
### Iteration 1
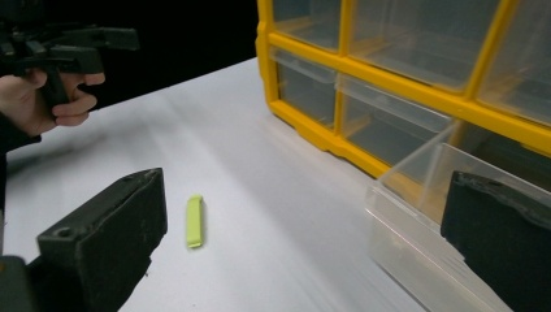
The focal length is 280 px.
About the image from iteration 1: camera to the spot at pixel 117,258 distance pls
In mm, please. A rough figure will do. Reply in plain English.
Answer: Close to 67 mm.
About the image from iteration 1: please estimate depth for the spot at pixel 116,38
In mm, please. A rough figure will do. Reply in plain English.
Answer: It's roughly 353 mm from the lens.

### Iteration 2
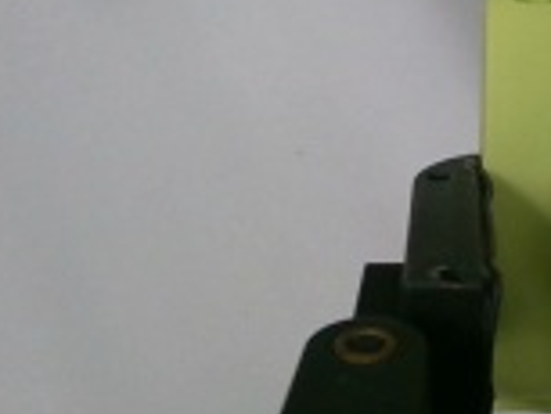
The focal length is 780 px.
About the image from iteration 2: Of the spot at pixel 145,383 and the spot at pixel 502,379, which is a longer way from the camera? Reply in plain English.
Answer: My answer is the spot at pixel 145,383.
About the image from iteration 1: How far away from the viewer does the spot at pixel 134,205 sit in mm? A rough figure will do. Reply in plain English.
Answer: The depth is 74 mm.
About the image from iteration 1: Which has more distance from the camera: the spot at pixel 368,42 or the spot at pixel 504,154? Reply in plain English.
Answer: The spot at pixel 368,42, I'd say.
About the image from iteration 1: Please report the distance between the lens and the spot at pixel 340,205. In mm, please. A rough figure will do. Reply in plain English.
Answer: Maybe 285 mm.
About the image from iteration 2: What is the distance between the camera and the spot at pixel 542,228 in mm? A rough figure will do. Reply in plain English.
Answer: 85 mm from the camera.
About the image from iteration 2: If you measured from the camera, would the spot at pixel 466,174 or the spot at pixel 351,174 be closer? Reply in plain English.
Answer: The nearer one is the spot at pixel 466,174.
